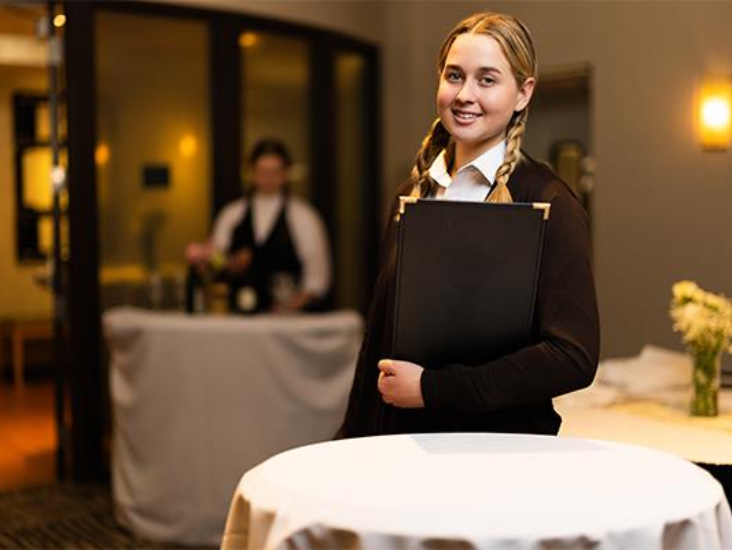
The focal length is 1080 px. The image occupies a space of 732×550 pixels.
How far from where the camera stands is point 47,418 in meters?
6.49

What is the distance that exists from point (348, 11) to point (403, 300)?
4882 millimetres

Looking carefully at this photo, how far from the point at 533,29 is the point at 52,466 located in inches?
129

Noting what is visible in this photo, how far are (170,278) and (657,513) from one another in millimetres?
4443

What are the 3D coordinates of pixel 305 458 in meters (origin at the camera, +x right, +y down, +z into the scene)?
(-0.09, 0.28, 1.67)

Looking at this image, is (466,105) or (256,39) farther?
(256,39)

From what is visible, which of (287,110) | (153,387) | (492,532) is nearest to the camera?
(492,532)

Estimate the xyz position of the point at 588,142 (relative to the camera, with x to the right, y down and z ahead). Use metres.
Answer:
(1.00, -0.60, 4.87)

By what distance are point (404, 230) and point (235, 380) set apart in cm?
255

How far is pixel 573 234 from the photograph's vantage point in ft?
5.81

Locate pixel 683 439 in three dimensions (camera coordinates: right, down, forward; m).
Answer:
(0.79, 0.41, 2.69)

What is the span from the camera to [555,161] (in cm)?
508

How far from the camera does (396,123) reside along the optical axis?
262 inches

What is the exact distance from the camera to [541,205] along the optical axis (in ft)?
5.63

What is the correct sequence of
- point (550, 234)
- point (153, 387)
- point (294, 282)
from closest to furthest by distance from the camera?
point (550, 234), point (153, 387), point (294, 282)

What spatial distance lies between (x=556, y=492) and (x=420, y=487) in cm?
19

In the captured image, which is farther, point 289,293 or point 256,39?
point 256,39

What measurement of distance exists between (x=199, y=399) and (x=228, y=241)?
3.86 feet

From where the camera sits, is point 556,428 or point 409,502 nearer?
point 409,502

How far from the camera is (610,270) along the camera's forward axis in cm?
444

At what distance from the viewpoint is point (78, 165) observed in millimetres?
5286

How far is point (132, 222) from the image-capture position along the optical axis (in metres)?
5.52

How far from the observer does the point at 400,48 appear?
21.4ft
